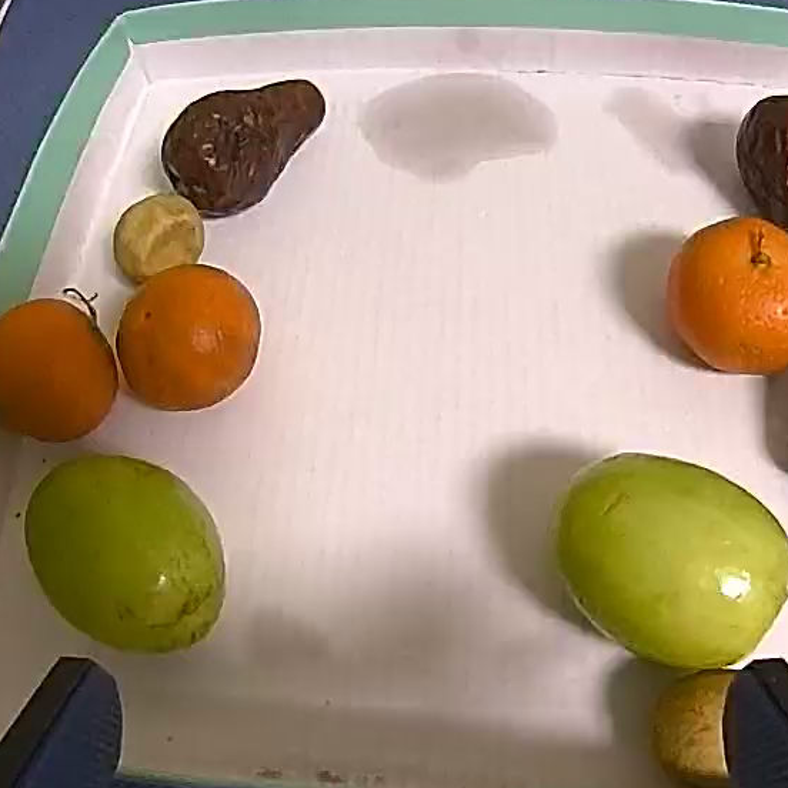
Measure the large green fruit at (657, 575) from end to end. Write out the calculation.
True span ≈ 3.8 cm
Endpoints: (618, 642), (719, 474)
Span in pixels = sqrt((719 - 618)^2 + (642 - 474)^2) = 196 px
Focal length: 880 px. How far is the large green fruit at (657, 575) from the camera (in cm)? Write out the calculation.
Distance = focal length * true span / span in pixels = 880 * 3.8 / 196 = 17.1 cm
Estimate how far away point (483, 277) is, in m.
0.233
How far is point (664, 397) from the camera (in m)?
0.212
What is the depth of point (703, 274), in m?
0.197
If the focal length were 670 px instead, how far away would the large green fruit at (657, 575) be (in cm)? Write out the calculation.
Distance = focal length * true span / span in pixels = 670 * 3.8 / 196 = 13.0 cm
